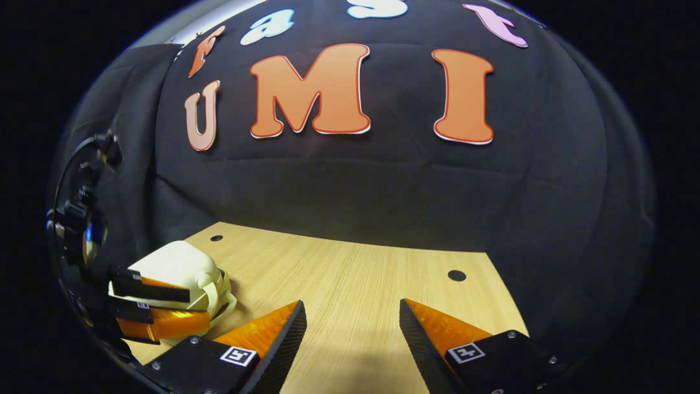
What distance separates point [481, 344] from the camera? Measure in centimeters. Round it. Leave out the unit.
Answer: 6
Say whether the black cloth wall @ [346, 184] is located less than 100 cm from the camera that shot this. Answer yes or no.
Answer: yes
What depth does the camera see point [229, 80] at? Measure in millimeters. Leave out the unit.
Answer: 516
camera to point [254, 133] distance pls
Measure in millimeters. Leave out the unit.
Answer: 560
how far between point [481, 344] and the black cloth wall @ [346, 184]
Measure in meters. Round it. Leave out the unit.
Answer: 0.53
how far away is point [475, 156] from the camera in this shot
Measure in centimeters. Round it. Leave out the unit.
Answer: 44
